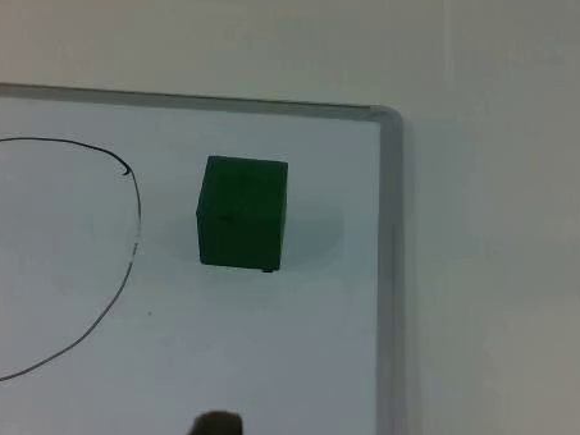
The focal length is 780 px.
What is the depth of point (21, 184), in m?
0.536
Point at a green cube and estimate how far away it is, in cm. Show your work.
Location: (242, 202)
Edges: (235, 266), (246, 159)
Size in pixels = √((246 − 235)² + (266 − 159)²) = 108 px
Actual size ≈ 6.6 cm
Distance from the camera = focal length × actual size / size in pixels = 780 × 6.6 / 108 = 47.7 cm
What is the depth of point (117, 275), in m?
0.482
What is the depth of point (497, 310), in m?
0.469
